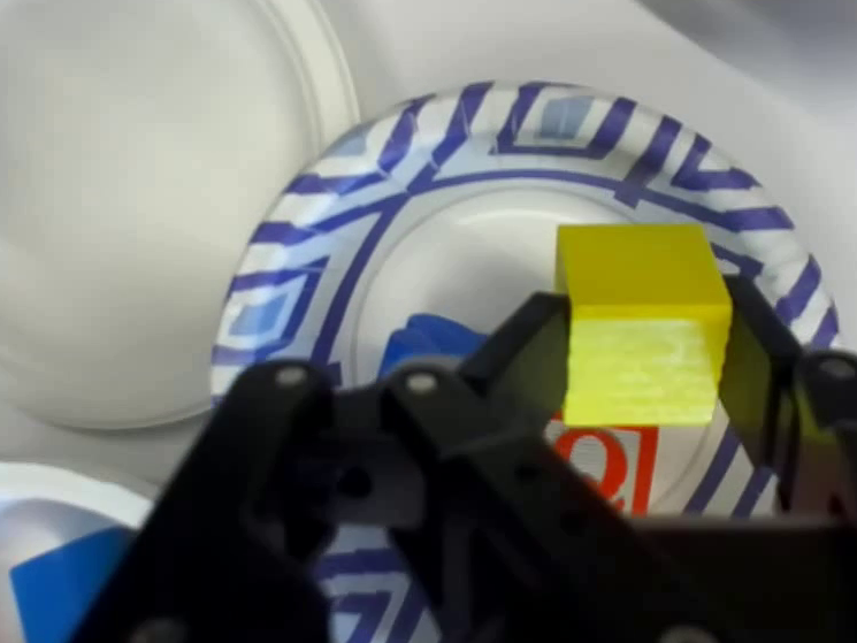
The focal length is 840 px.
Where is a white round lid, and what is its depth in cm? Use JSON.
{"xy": [89, 131], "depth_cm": 24.2}
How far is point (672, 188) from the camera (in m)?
0.194
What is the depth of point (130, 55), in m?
0.238
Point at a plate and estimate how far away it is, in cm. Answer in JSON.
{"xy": [272, 274], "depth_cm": 20.2}
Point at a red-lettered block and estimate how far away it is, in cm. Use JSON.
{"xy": [611, 464], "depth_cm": 9.7}
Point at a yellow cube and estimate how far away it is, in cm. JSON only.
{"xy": [647, 324], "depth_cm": 15.2}
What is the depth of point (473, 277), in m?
0.230
